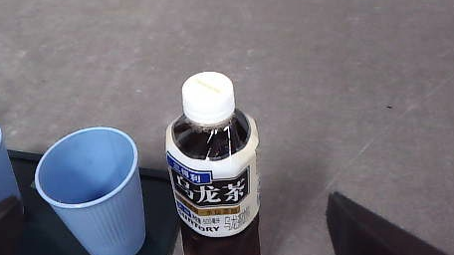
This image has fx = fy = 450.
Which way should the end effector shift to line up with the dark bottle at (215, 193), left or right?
right

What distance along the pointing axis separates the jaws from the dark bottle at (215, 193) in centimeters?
I'd say 13.6 cm.

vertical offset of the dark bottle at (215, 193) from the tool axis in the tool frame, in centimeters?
Move the gripper 8.4 cm down.

